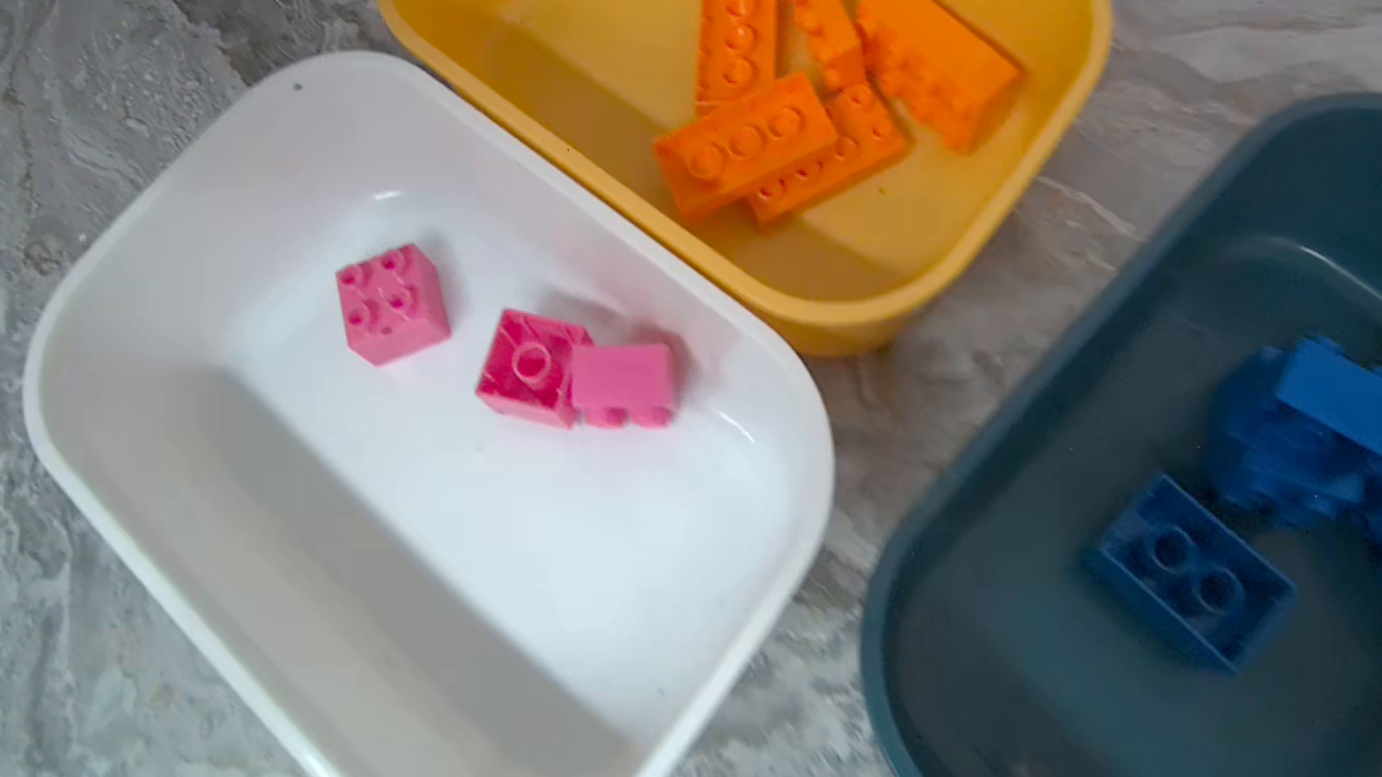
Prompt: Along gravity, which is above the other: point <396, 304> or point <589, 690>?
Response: Point <396, 304>.

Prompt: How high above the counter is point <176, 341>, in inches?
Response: Around 1.0 inches.

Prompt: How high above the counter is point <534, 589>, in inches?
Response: Around 0.0 inches.

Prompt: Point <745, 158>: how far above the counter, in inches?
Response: Around 0.9 inches.

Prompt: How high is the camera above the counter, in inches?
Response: Around 11.3 inches.

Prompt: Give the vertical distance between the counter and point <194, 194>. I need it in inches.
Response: Around 2.2 inches.

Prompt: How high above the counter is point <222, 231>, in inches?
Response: Around 1.5 inches.

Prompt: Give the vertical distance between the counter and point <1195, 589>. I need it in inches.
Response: Around 0.9 inches.

